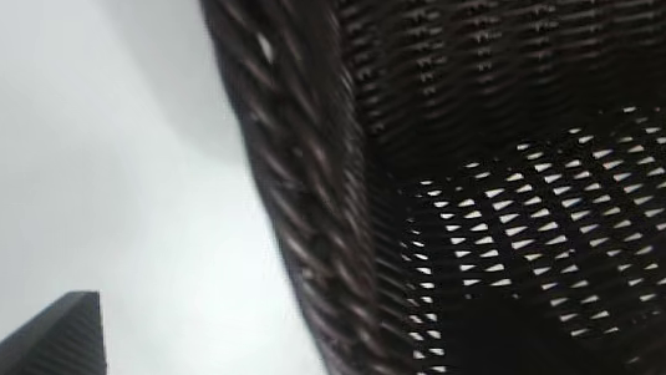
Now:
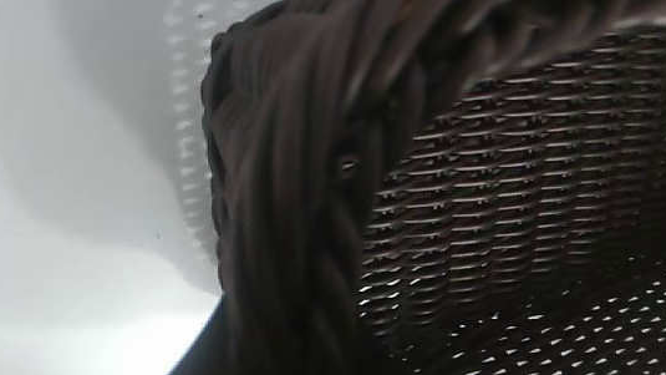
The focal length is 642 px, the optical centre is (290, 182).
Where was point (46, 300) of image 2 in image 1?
[152, 96]
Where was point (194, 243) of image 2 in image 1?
hidden
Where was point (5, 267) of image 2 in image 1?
[119, 51]
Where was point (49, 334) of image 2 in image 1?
[150, 133]
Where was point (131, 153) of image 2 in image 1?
out of view
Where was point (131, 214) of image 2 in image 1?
hidden
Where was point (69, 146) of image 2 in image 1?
out of view
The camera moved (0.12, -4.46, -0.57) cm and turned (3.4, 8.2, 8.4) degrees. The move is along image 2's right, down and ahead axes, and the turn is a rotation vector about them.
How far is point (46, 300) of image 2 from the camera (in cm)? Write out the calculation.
Match in image 1: (152, 96)
Lens distortion: small
Corrected for the turn = (152, 96) rotated by (-3.4, -8.2, -8.4) degrees = (45, 160)
Shift in y = 160 − 300 = -140 px
Pixels from centre = 160 − 182 = -22 px
Depth = (focal length × move down − pixels from centre × move ahead) / shift = (642 × (-4.46) − (-22) × (-0.57)) / (-140) = (-2863.32 − 12.54) / (-140) = -2875.86 / (-140) = 20.5 cm
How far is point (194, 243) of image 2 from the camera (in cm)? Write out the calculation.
Match in image 1: hidden, so can't triangulate
Depth ≈ 22.0 cm
